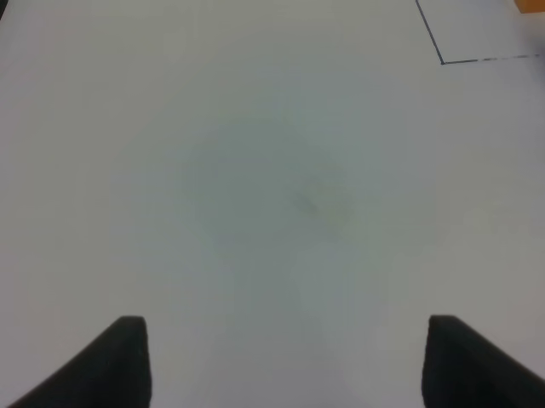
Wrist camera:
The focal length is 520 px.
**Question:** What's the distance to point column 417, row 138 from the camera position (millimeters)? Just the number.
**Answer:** 442

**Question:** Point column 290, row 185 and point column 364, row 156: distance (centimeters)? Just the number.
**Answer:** 6.9

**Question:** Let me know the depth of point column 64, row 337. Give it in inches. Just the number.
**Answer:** 13.8

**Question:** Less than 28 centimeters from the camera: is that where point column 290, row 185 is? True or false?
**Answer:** False.

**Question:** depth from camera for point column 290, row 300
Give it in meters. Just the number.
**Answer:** 0.362

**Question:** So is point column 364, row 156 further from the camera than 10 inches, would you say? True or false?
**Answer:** True.

